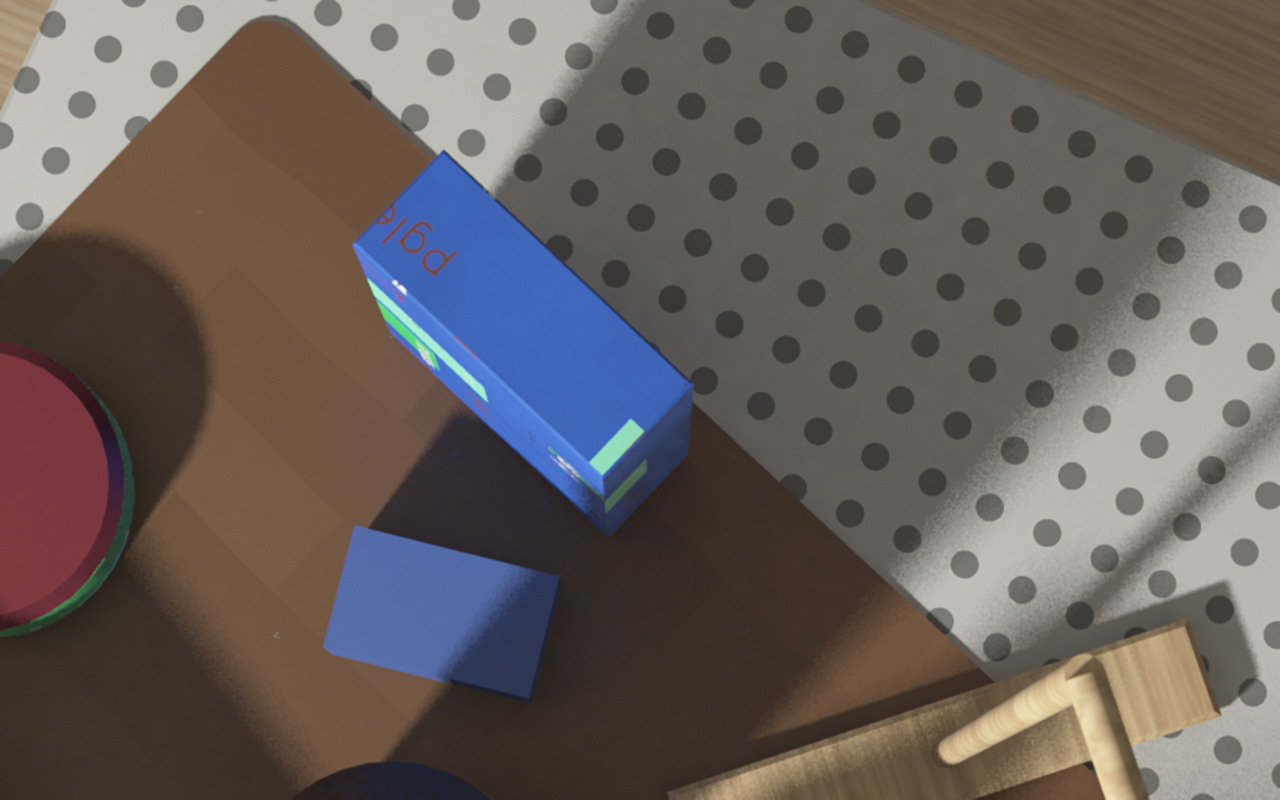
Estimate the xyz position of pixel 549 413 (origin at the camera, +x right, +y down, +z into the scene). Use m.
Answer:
(-0.023, 0.003, 1.152)

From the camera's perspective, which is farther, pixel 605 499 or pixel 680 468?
pixel 680 468

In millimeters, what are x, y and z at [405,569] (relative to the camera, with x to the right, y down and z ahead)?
(-67, 49, 1291)

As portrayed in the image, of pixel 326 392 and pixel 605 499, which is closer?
pixel 605 499

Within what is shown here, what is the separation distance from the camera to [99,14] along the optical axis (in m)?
1.347

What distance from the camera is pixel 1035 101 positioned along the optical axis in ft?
4.408

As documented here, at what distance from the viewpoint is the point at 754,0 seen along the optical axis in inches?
53.04

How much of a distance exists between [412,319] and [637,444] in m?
0.090

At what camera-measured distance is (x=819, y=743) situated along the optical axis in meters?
1.309

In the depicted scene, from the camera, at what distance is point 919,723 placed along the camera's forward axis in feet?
4.294

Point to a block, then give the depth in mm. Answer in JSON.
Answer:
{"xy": [443, 614], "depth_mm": 1290}

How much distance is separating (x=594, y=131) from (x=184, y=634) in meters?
0.192

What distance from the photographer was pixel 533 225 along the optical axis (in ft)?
4.395

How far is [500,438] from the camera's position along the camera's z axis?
1330 mm

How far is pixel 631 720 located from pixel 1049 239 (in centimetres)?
18.9

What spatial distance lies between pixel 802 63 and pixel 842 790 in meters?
0.217

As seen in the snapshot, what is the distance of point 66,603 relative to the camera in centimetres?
129.8
